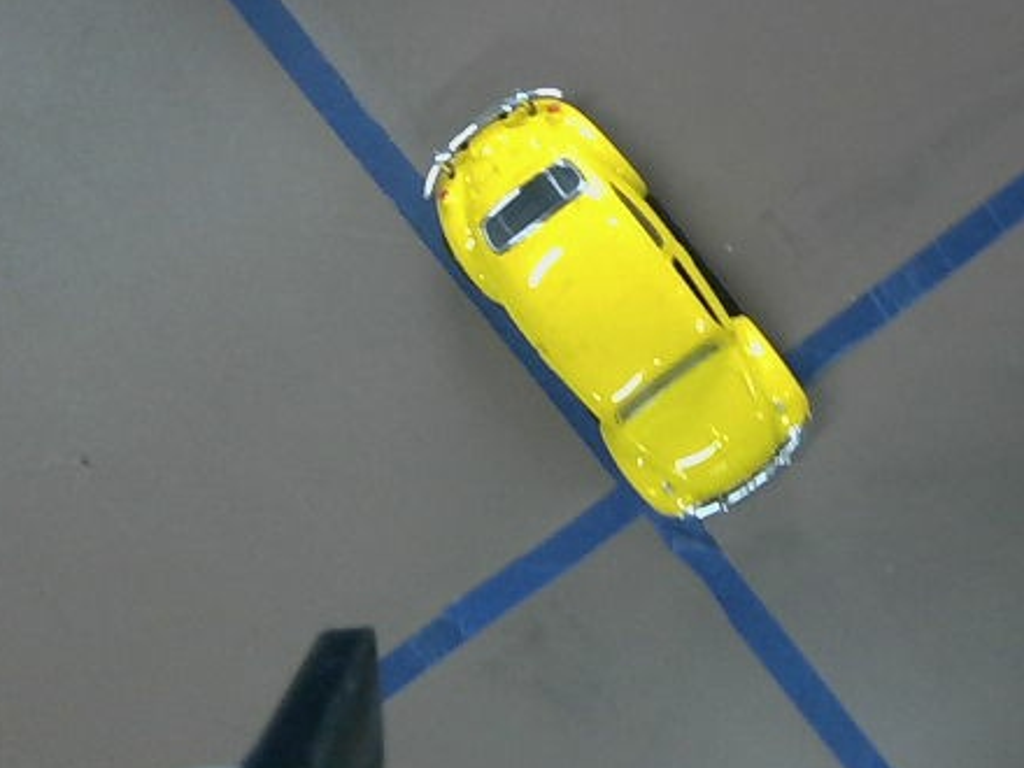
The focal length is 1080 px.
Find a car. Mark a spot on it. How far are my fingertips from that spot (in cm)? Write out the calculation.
Where the fingertips would meet: at (701, 645), depth ≈ 16.0 cm
Car: at (552, 222), depth ≈ 24.2 cm
Forward = object depth − fingertip depth = 24.2 − 16.0 = 8.2 cm
Right of the fingertips ≈ -2.7 cm
Down from the fingertips ≈ -6.5 cm
Distance = √(forward² + right² + down²) = √(8.2² + (-2.7)² + (-6.5)²) = 10.8 cm
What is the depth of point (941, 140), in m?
0.27
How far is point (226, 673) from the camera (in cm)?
28.7
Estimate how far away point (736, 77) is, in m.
0.27
